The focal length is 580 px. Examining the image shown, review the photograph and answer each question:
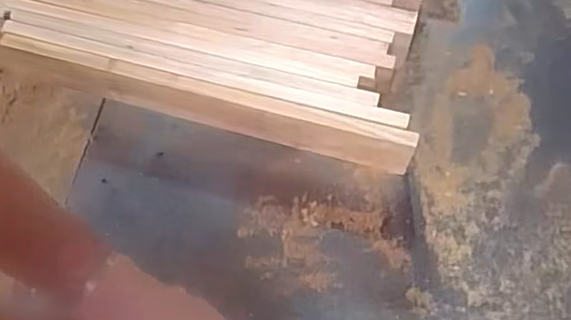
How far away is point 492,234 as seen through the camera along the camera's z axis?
658 mm

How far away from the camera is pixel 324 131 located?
65.6 centimetres

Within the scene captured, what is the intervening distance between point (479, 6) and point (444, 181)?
0.935 feet

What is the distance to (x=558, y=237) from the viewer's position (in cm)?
65.6

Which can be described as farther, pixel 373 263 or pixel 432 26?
pixel 432 26

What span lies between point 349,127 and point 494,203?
190 millimetres

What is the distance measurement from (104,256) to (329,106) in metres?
0.300

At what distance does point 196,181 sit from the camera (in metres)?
0.681

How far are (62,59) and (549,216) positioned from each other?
1.959 ft

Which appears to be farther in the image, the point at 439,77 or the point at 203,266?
the point at 439,77

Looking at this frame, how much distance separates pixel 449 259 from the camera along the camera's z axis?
0.643 metres

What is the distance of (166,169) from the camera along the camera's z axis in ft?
2.249

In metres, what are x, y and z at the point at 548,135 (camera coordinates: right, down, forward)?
(0.315, -0.029, 0.720)

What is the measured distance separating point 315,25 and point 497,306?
378mm

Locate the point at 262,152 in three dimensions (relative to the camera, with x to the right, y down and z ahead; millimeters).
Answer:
(-28, -9, 708)

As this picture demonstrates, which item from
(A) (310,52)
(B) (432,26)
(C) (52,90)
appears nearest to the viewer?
(A) (310,52)

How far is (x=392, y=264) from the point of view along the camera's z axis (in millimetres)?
639

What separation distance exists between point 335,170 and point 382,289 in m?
0.149

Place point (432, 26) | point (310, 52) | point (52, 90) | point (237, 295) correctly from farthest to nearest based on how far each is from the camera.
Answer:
point (52, 90) → point (432, 26) → point (310, 52) → point (237, 295)

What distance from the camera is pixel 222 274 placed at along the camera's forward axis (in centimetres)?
63.3

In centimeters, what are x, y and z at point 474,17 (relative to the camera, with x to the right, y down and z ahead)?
(25.9, -19.7, 81.5)

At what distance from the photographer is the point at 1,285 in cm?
45.2

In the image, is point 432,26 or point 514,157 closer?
point 514,157
